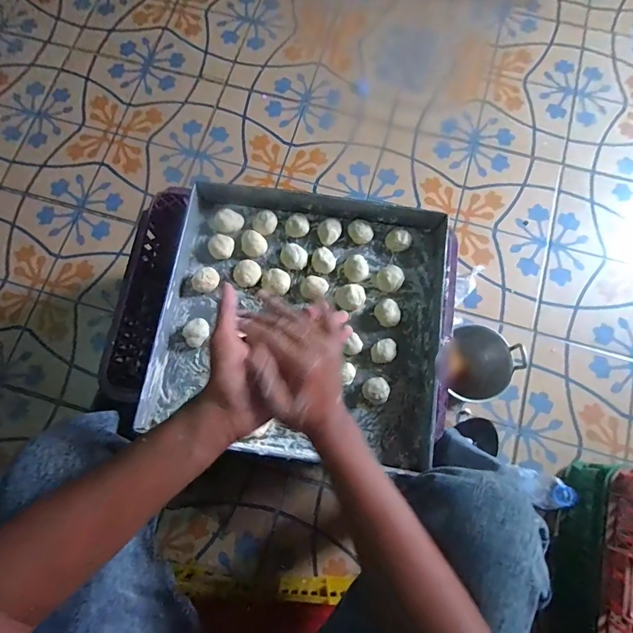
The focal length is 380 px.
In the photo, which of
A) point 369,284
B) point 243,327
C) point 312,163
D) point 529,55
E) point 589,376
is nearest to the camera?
point 243,327

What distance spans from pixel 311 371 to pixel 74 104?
1224mm

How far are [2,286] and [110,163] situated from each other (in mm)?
431

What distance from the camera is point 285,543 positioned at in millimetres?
830

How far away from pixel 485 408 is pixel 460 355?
16.2 cm

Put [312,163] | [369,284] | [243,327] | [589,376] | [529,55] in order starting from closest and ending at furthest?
[243,327] < [369,284] < [589,376] < [312,163] < [529,55]

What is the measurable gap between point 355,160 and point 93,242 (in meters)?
0.742

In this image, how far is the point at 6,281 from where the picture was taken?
970 mm

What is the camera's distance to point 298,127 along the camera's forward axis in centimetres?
111.6

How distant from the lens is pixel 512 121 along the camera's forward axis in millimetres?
1129

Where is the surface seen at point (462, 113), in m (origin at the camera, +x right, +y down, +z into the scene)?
(0.412, -0.569, 1.122)

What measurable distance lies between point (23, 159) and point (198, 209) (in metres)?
0.731

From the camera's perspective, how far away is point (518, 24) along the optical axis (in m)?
1.221

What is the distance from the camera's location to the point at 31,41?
1165 mm

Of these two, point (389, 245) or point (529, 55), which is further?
point (529, 55)

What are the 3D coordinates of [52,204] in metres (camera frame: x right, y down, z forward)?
(-0.717, -0.300, 1.036)

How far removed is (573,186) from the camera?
3.539 feet

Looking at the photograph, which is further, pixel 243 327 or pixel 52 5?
pixel 52 5

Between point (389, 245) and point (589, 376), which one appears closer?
point (389, 245)

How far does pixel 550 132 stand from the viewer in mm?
1124

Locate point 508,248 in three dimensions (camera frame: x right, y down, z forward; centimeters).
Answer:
(50.4, -17.3, 101.9)

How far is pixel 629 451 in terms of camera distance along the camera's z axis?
883 millimetres

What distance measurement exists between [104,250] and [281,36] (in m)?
0.841
